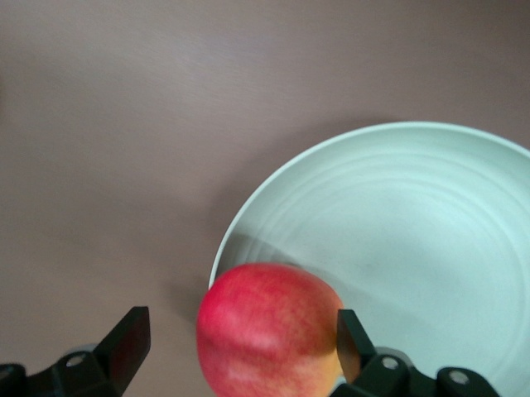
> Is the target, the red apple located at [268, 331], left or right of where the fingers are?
right
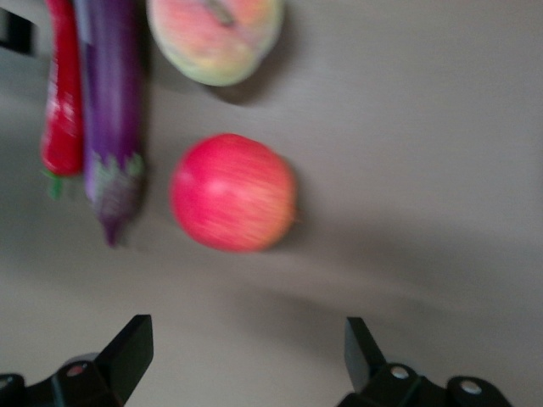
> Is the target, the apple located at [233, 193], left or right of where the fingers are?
left
